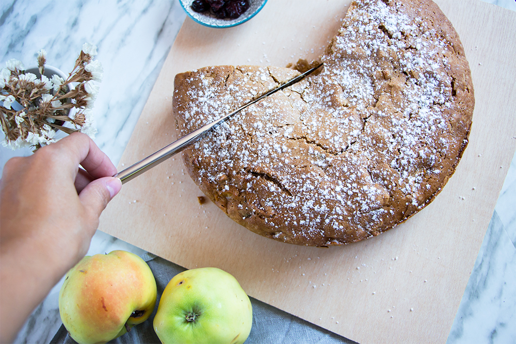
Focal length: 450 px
Distance of the metal knife seen at (195, 136) from the lens? Answer in a sentence. The depth is 33.1cm.
